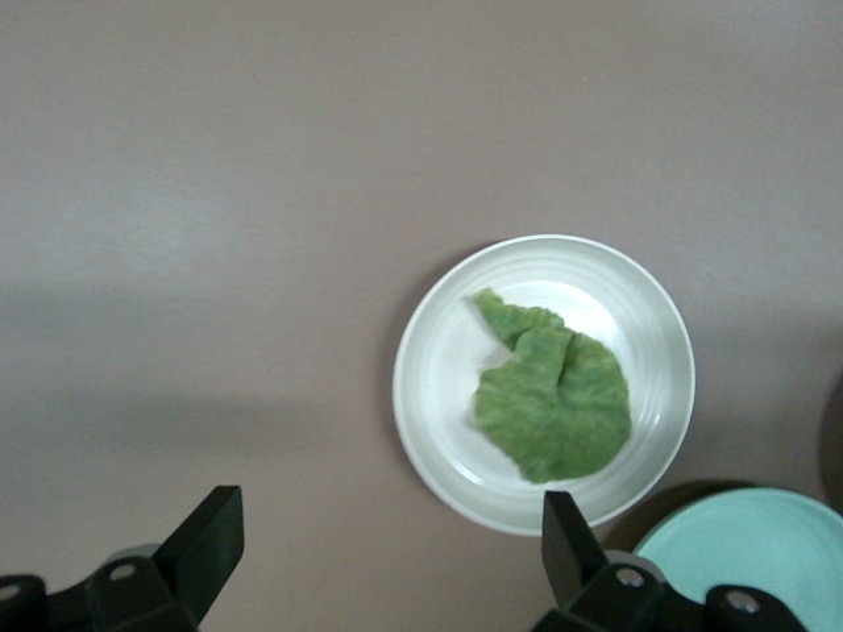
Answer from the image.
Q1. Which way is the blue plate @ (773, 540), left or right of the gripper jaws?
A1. right

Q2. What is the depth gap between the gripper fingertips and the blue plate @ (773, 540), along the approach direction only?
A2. ~188 mm

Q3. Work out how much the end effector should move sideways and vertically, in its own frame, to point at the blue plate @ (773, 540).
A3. right by 258 mm, down by 110 mm

